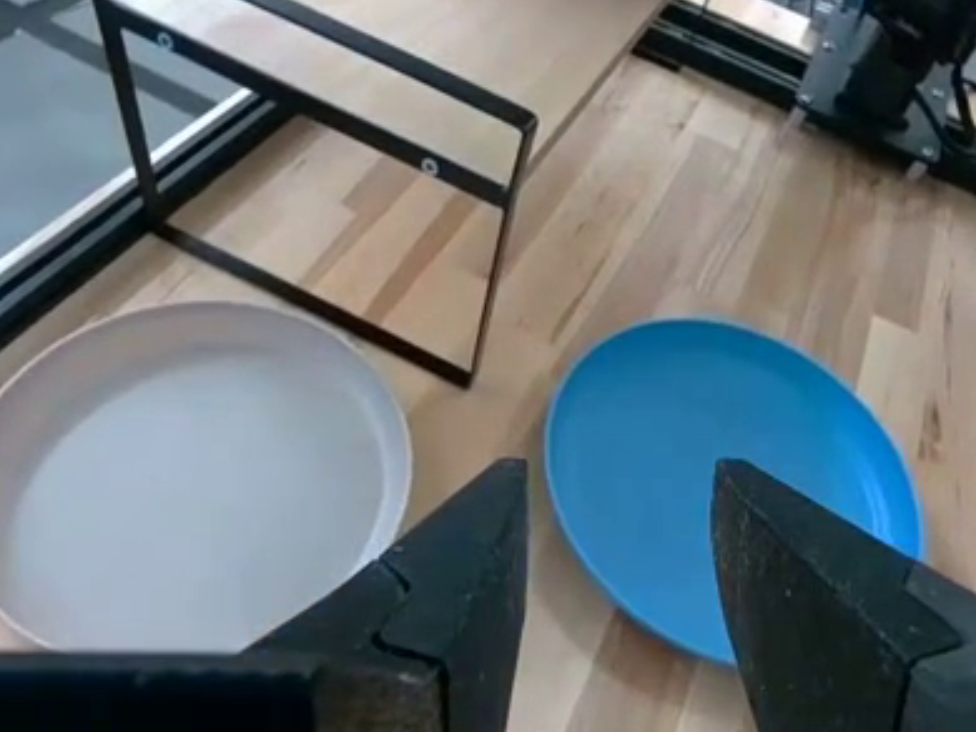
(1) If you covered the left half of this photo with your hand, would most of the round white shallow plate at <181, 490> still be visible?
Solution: No.
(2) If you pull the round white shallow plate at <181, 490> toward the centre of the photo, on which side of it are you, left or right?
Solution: Right.
